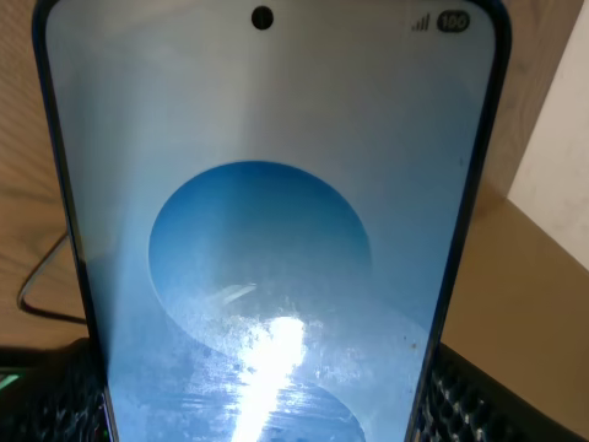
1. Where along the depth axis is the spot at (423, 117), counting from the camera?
Roughly 6.7 centimetres.
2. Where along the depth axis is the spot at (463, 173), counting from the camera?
Roughly 7.1 centimetres.
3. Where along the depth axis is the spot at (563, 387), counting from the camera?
Roughly 80.3 centimetres.
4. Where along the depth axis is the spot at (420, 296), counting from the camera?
Roughly 8.1 centimetres.
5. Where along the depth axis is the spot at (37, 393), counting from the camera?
Roughly 6.5 centimetres.
